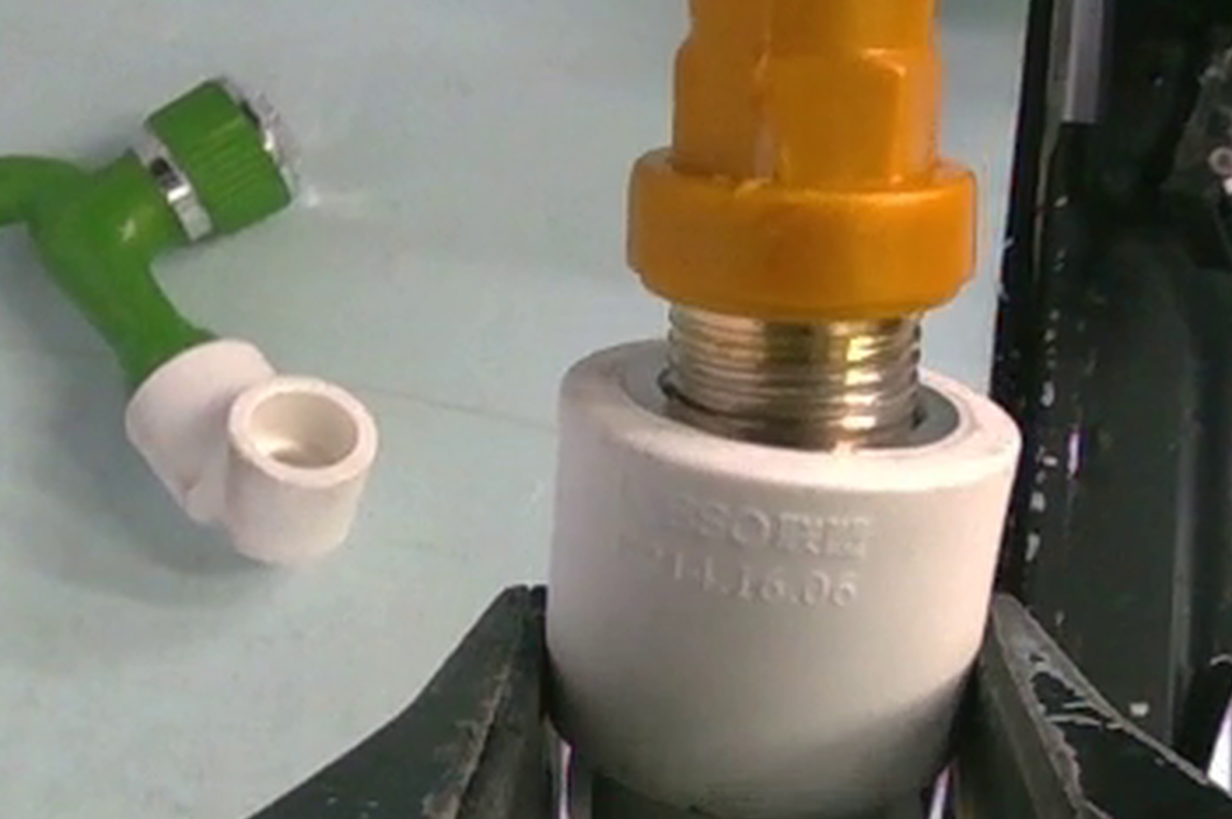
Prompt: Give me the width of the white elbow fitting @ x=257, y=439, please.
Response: 3.8 cm

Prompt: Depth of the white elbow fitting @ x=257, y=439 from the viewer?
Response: 35.1 cm

